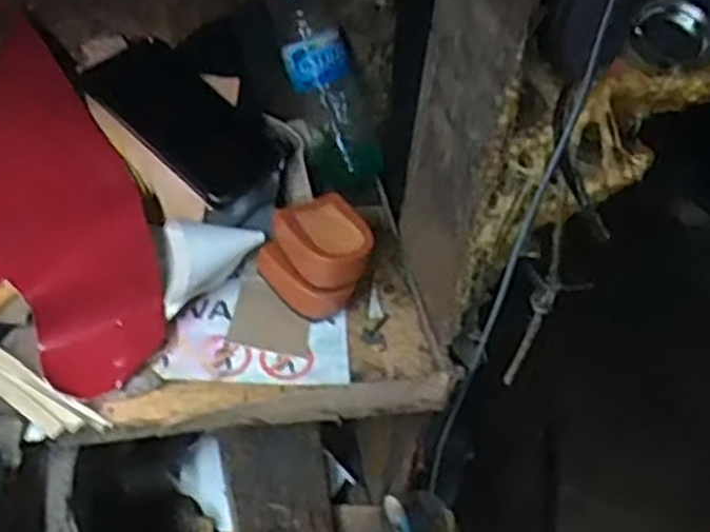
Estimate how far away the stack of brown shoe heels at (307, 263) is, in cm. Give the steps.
Edges: (342, 197), (288, 306)
Physical size ≈ 9.1 cm
Size in the image = √((342 − 288)² + (306 − 197)²) = 122 px
Focal length ≈ 830 px
Depth = focal length × physical size / size in the image = 830 × 9.1 / 122 = 61.9 cm
